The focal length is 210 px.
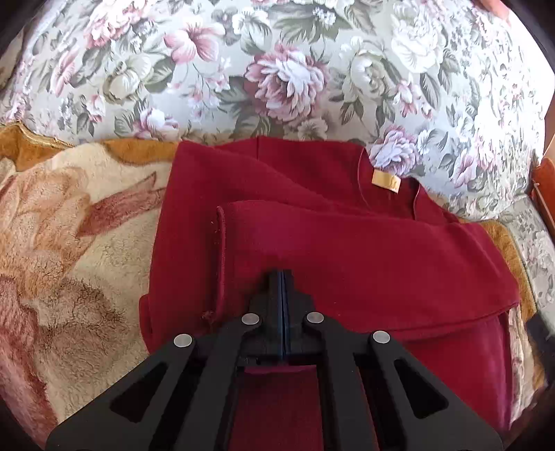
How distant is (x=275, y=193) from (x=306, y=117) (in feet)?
0.351

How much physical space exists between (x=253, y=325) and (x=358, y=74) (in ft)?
0.802

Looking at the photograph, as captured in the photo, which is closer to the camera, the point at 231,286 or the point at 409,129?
the point at 231,286

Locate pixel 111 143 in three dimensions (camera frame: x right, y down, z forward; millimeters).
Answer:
(-167, -85, 160)

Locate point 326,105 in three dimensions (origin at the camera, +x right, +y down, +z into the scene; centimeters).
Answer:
(5.3, -12.4, 18.9)

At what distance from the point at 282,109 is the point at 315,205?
0.357 feet

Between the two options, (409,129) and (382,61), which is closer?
(382,61)

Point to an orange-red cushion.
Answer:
(545,180)

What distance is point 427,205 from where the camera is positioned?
0.244 meters

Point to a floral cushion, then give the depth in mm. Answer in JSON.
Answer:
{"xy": [278, 69], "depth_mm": 168}

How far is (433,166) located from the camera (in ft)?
0.761

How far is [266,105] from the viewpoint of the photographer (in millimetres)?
188

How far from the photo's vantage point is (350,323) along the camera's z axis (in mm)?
107

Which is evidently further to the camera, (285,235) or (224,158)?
(224,158)

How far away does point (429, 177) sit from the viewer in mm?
242

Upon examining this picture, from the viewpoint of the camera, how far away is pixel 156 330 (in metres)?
0.080

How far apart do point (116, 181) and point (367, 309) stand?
8.61 inches

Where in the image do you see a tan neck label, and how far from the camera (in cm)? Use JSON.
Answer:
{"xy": [386, 180], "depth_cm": 23.1}

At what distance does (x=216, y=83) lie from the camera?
17.0 cm

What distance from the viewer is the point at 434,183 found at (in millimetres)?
249
